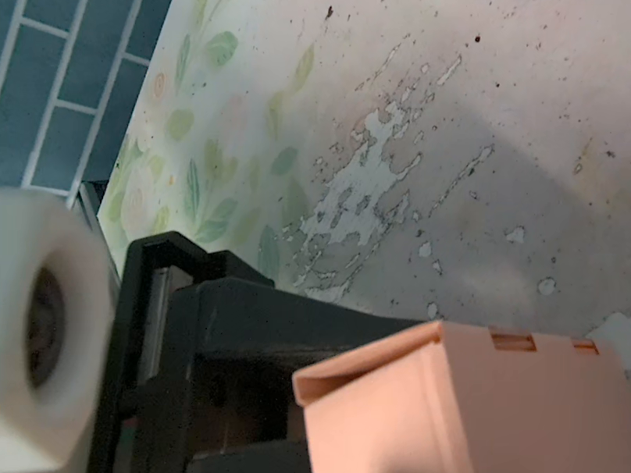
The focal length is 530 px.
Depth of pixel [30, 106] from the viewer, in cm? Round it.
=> I'd estimate 59cm.
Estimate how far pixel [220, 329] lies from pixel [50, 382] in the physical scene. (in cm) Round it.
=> The distance is about 6cm.
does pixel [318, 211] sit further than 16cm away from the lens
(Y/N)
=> Y
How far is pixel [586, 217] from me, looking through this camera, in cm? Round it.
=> Roughly 17cm from the viewpoint.
